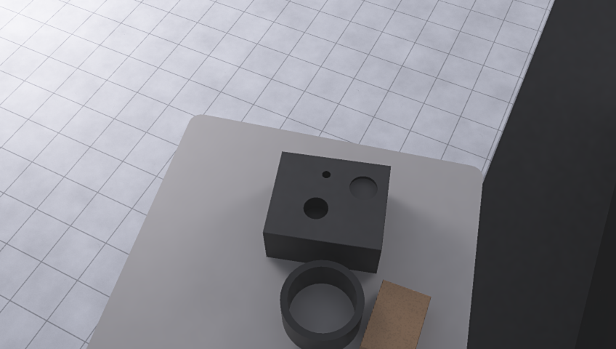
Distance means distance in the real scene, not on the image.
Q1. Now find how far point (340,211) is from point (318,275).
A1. 78 millimetres

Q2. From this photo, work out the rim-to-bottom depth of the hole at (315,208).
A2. 24 millimetres

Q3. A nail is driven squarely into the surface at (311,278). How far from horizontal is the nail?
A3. 0 degrees

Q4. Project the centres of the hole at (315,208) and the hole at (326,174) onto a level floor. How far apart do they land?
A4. 48 millimetres

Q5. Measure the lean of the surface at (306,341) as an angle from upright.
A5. 1 degree

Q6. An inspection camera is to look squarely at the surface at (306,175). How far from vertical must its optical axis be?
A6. 0 degrees

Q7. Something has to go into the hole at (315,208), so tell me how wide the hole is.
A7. 29 millimetres

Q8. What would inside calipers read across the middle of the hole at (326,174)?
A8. 11 millimetres

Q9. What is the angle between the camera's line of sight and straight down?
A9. 33 degrees

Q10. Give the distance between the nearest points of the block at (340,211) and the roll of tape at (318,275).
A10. 15 millimetres

